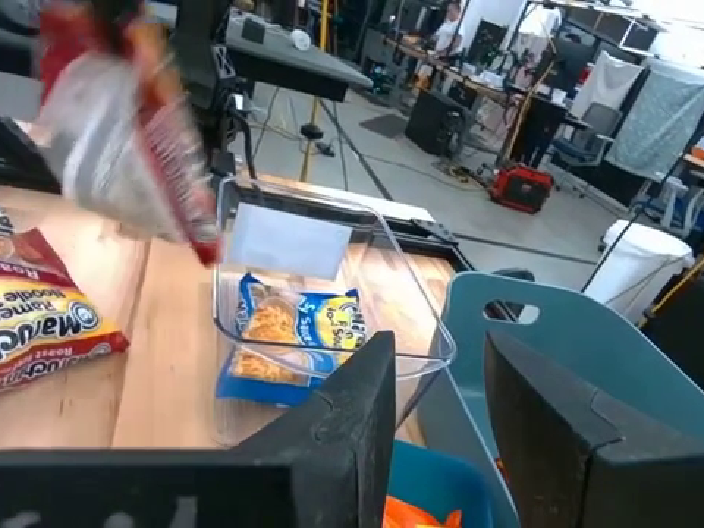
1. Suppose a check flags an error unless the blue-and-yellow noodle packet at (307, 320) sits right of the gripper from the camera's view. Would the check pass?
no
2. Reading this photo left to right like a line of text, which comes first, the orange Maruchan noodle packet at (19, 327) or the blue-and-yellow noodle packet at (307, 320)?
the orange Maruchan noodle packet
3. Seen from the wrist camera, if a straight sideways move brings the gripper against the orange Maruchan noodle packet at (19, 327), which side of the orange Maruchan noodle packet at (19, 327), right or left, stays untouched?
left
